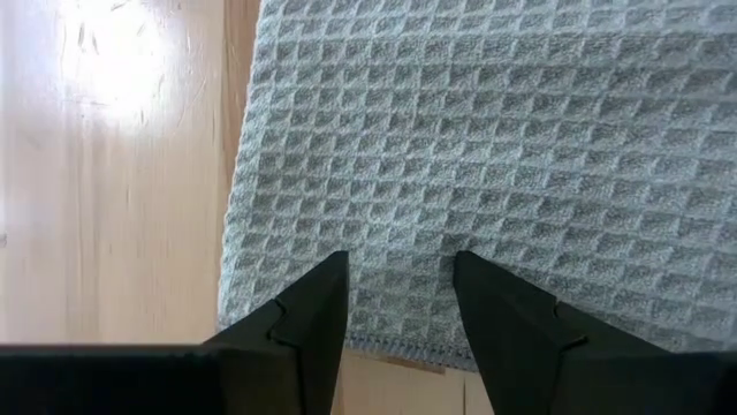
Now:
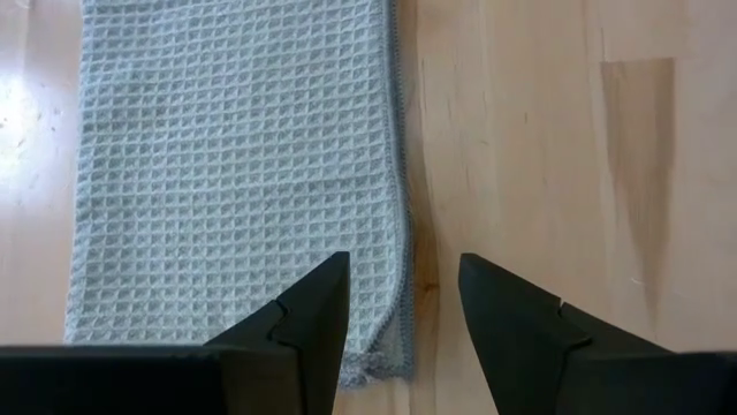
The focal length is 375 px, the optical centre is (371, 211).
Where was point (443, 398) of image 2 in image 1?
out of view
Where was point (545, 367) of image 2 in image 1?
on the gripper
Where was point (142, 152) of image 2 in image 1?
out of view
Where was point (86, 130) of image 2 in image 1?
out of view
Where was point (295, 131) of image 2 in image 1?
out of view
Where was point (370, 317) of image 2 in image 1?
out of view
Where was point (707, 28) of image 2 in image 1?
out of view
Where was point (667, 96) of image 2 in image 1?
out of view
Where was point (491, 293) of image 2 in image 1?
on the gripper
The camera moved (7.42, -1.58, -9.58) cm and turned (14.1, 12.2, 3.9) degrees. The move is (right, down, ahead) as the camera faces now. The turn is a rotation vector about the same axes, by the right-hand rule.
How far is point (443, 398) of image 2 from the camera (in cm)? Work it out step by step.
Same point in image 1: out of view, so can't triangulate
Depth ≈ 16.6 cm
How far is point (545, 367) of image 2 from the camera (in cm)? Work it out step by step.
Same point in image 1: it moves with the camera, so can't triangulate
Depth ≈ 6.3 cm
